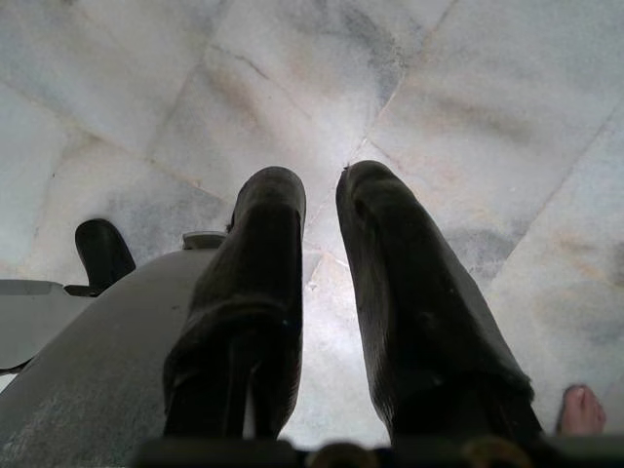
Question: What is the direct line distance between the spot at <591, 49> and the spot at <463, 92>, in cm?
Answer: 22.6 cm

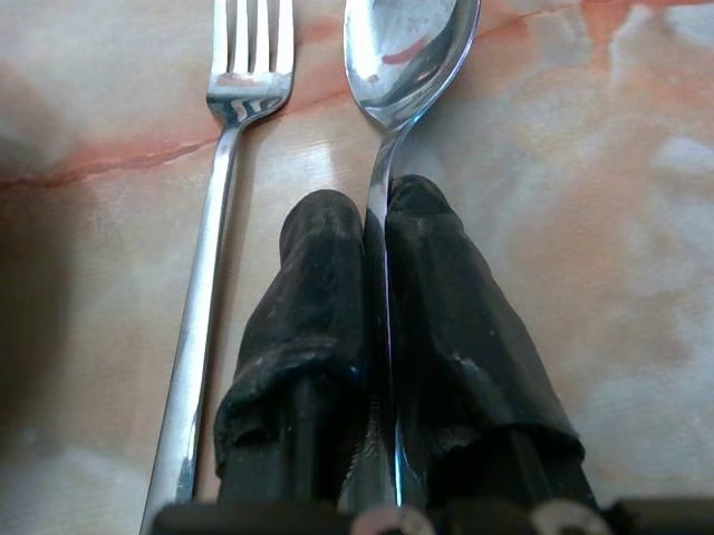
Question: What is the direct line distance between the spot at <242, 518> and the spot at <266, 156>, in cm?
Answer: 8.1 cm

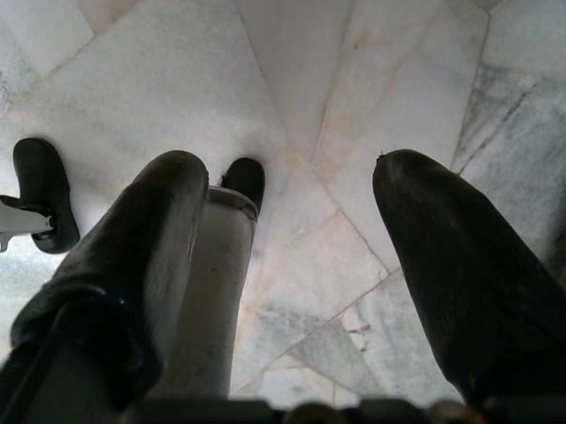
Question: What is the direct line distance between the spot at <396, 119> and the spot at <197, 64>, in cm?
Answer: 35.1 cm

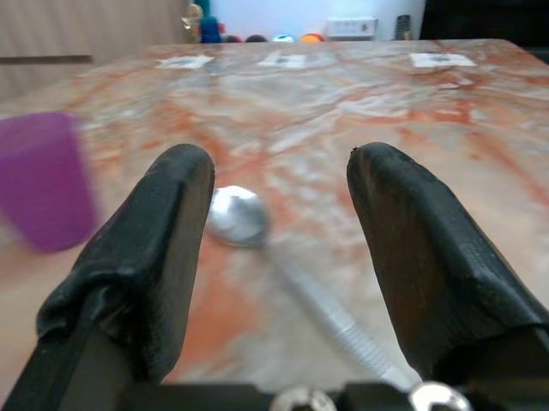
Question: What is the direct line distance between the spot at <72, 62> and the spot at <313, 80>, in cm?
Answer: 76.0 cm

